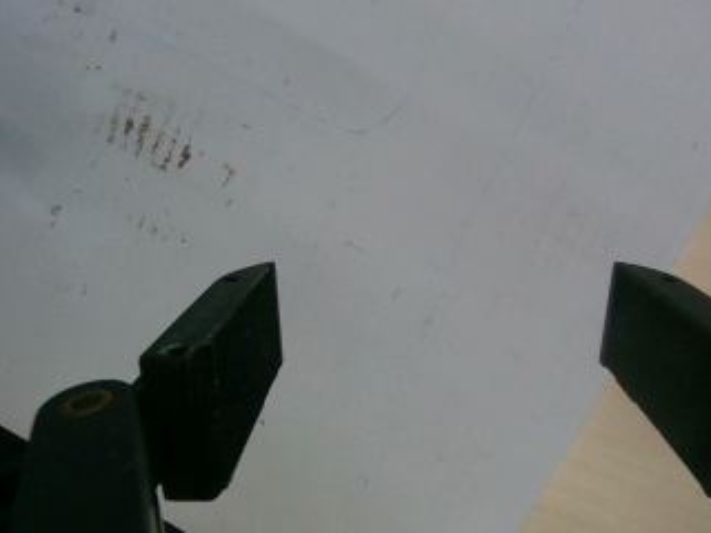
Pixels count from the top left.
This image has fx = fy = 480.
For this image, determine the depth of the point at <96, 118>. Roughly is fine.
I'd say 14 in.
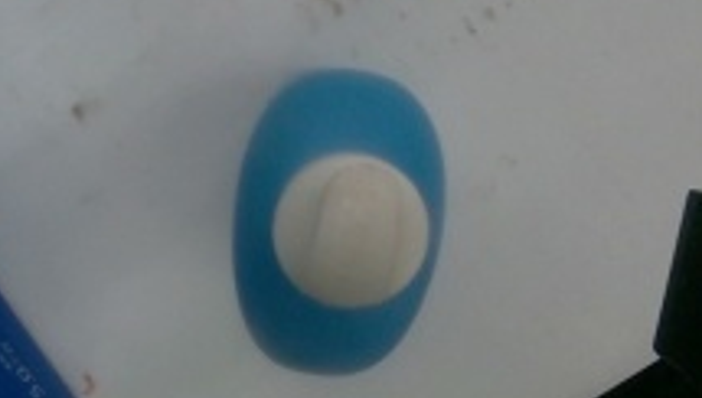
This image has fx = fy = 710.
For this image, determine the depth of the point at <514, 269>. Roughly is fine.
I'd say 14 in.
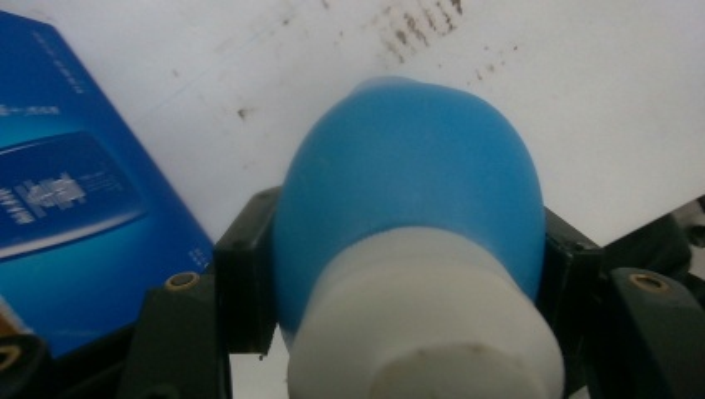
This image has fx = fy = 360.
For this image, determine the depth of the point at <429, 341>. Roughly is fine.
I'd say 2 in.
